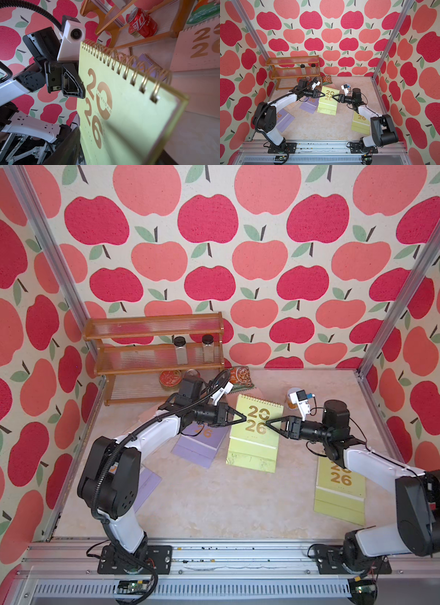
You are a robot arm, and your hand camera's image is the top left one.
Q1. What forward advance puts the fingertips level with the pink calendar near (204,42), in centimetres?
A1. 17 cm

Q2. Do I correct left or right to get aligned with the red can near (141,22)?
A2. Right

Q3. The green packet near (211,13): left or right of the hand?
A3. Right

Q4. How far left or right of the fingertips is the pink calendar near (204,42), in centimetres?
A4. Right 22 cm

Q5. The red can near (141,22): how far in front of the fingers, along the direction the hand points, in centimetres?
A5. 34 cm

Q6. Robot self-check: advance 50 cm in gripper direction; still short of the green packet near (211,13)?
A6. No

